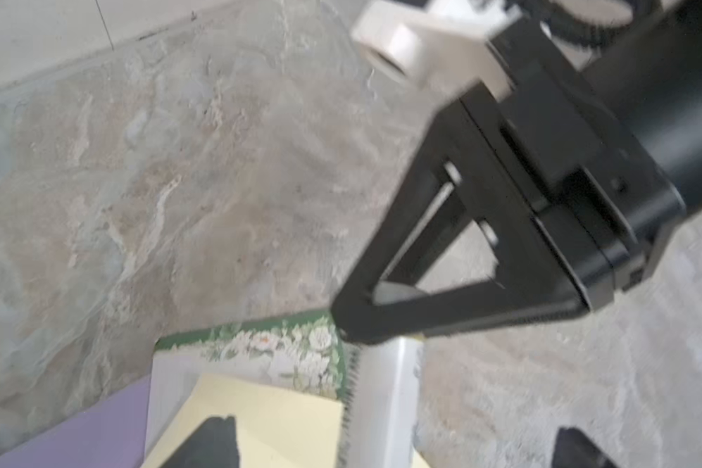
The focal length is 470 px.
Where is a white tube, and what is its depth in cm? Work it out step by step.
Pixel: (377, 459)
Opposite edges: (344, 448), (412, 455)
Size in the image = √((412 − 344)² + (455 − 448)²) = 68 px
Actual size ≈ 2.2 cm
Distance = focal length × actual size ÷ size in the image = 470 × 2.2 ÷ 68 = 15.2 cm
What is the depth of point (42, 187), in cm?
37.7
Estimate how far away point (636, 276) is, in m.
0.134
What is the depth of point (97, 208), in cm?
37.4
